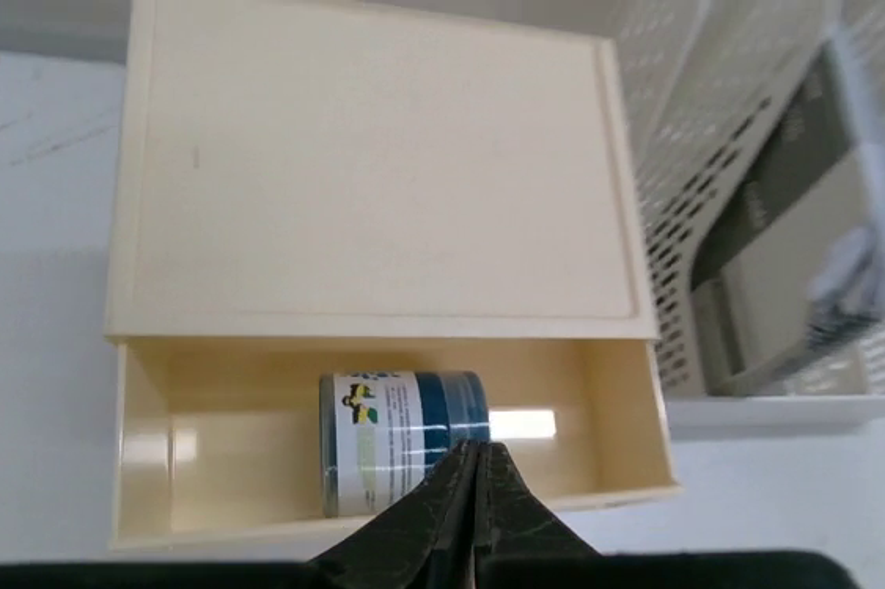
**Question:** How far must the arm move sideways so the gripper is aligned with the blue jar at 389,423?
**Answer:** About 3.9 centimetres to the left.

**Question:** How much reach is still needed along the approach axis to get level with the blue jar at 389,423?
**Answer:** That'd be 6.3 centimetres.

